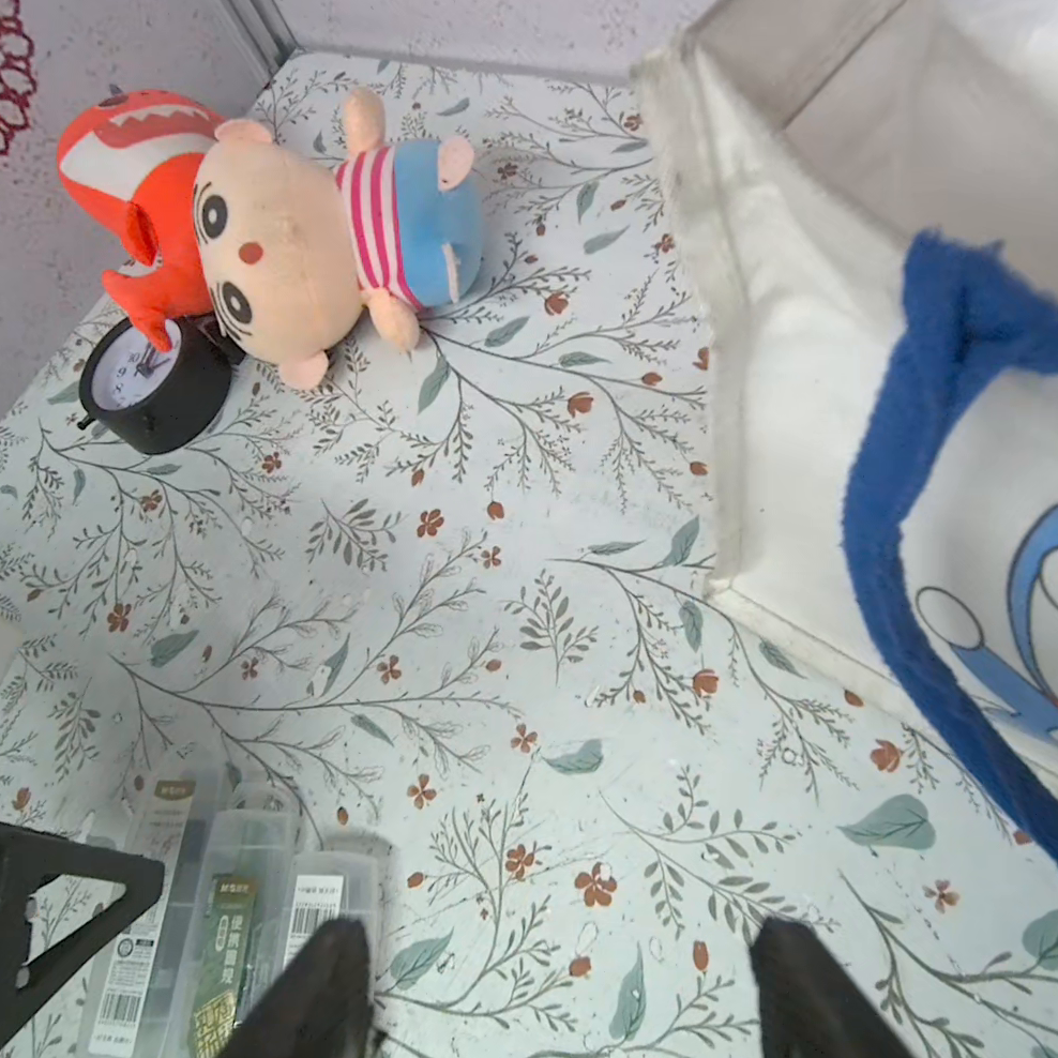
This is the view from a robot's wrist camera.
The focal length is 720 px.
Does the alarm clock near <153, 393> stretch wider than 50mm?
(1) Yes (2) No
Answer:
(1)
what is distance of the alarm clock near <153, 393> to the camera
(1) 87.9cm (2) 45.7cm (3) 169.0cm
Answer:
(2)
